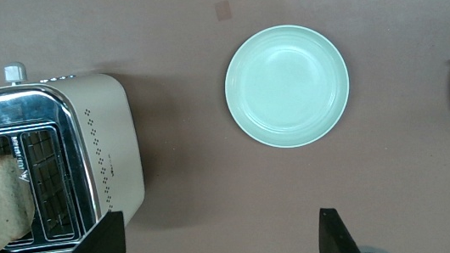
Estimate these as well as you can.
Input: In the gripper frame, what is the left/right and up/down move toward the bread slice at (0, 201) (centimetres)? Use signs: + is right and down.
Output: (-27.9, 8.6)
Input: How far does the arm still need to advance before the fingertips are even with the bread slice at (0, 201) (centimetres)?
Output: 21.4
